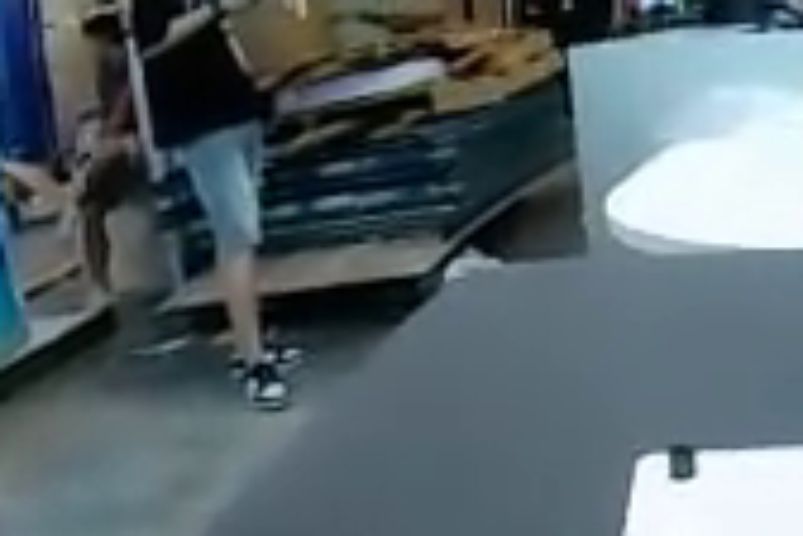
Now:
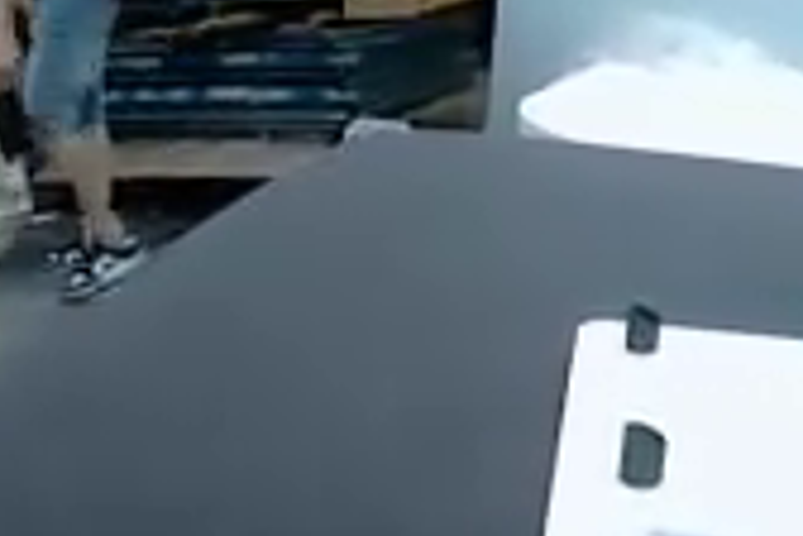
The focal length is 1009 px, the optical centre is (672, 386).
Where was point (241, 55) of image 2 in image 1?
[340, 163]
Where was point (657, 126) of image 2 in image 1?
[726, 215]
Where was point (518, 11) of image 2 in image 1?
[592, 106]
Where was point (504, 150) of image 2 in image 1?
[569, 284]
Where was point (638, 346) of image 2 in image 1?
[679, 475]
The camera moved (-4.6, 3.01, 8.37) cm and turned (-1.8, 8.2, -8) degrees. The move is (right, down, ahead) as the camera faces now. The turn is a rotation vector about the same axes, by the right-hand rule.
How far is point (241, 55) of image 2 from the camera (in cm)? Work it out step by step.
In image 1: (340, 163)
Lens distortion: too large to triangulate
Depth ≈ 266.9 cm
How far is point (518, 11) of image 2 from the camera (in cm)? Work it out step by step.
In image 1: (592, 106)
Lens distortion: too large to triangulate
Depth ≈ 137.4 cm
